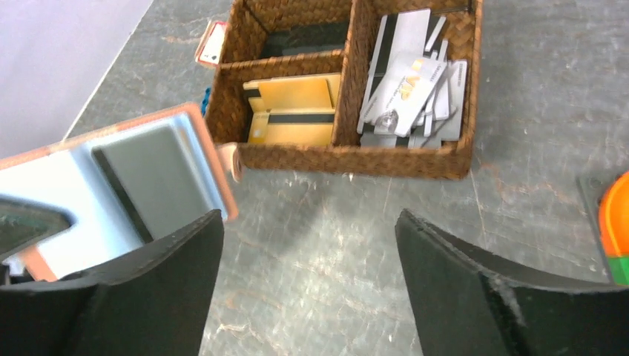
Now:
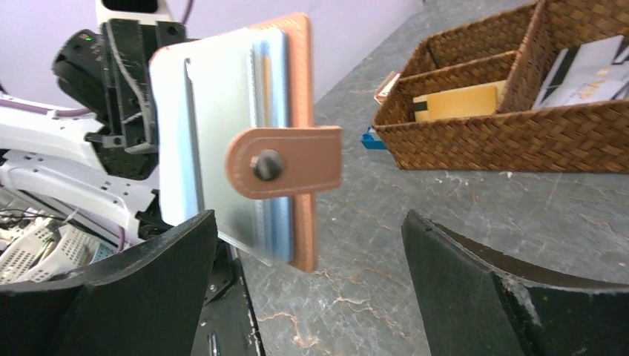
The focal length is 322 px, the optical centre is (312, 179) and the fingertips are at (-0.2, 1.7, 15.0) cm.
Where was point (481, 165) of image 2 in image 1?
[325, 170]
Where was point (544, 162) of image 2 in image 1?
[377, 172]
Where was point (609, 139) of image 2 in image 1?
[425, 166]
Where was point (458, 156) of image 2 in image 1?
[302, 166]
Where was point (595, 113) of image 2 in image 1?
[415, 156]
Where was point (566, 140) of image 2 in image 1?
[394, 166]
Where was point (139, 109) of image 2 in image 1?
out of view
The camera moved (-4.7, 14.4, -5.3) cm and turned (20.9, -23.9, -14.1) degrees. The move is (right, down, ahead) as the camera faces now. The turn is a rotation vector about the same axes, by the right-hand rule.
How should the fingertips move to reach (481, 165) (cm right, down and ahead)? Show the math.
Same point in image 1: (325, 170)
Lens distortion: small
Without the rotation = (325, 170) rotated by (-20.9, 23.9, 14.1) degrees = (462, 322)
Disparity in y = 322 - 165 = 157 px
Pixels from centre = 322 - 179 = 143 px
Depth = (focal length · move down - pixels from centre · move ahead) / disparity = (322 · 14.4 - 143 · (-5.3)) / 157 = (4636.8 - (-757.9)) / 157 = 5394.7 / 157 = 34.4 cm
Right of the camera = (x - centre x) · depth / focal length = (481 - 312) · 34.4 / 322 = 18.1 cm
Down from the camera = (y - centre y) · depth / focal length = (165 - 179) · 34.4 / 322 = -1.5 cm
From the fingertips = (right, down, depth) - fingertips = (18.1, -1.5, 34.4) - (-0.2, 1.7, 15.0) = (18.3, -3.2, 19.4) cm
Would the fingertips close on that exact spot? no
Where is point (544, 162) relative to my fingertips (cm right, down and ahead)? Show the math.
Same point in image 1: (377, 172)
Lens distortion: small
Without the rotation = (377, 172) rotated by (-20.9, 23.9, 14.1) degrees = (535, 348)
Disparity in y = 348 - 162 = 186 px
Pixels from centre = 348 - 179 = 169 px
Depth = (focal length · move down - pixels from centre · move ahead) / disparity = (322 · 14.4 - 169 · (-5.3)) / 186 = (4636.8 - (-895.7)) / 186 = 5532.5 / 186 = 29.7 cm
Right of the camera ≈ 21.6 cm
Down from the camera ≈ -1.5 cm
From the fingertips = (right, down, depth) - fingertips = (21.6, -1.5, 29.7) - (-0.2, 1.7, 15.0) = (21.8, -3.2, 14.7) cm
Would the fingertips close on that exact spot? no
